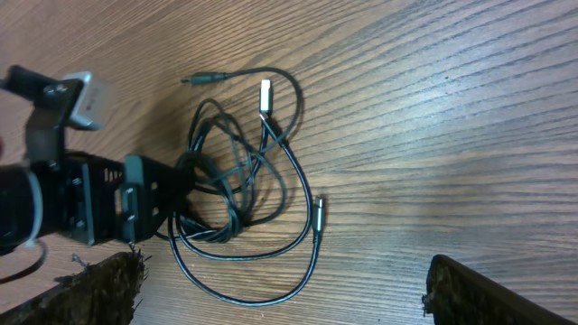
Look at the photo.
The depth at the point at (404,108) is two hundred twenty-one millimetres.
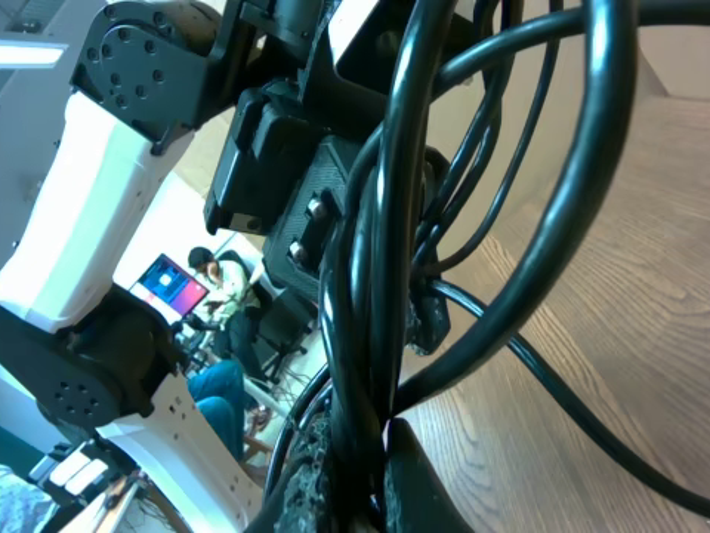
The depth at the point at (638,404) is four hundred forty-four millimetres.
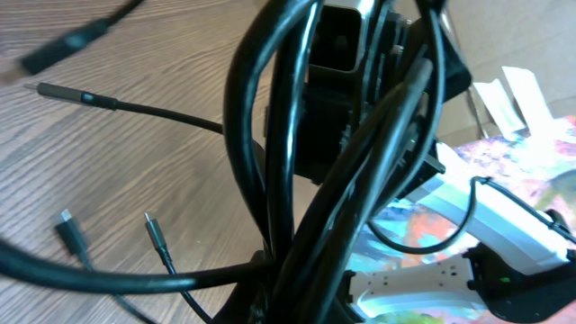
The depth at the point at (120,160) is four hundred six millimetres.
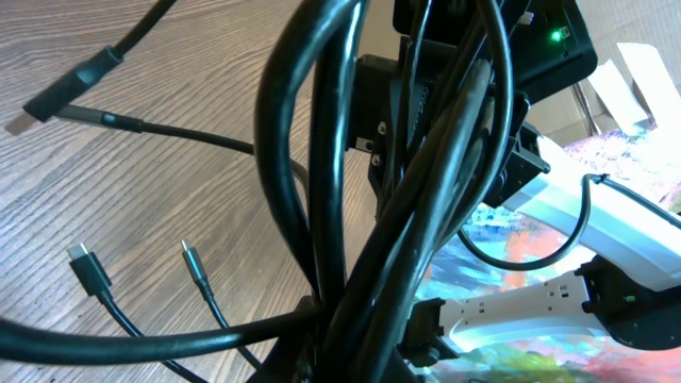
The depth at the point at (547,296) is four hundred nineteen millimetres.
